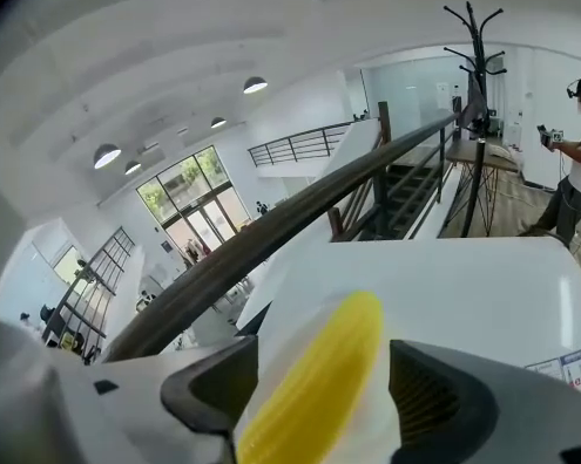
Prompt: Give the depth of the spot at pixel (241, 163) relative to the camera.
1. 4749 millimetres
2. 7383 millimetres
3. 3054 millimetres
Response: 2

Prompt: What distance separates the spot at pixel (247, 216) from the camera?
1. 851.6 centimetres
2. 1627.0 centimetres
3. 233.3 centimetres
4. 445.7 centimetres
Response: 1

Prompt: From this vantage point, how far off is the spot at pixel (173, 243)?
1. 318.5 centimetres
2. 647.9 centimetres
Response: 2

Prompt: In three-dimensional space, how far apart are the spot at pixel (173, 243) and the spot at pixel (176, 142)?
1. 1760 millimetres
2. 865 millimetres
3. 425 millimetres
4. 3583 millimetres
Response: 4

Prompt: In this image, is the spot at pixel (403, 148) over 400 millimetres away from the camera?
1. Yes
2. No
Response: 1

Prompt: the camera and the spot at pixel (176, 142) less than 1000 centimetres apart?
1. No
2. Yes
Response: 2

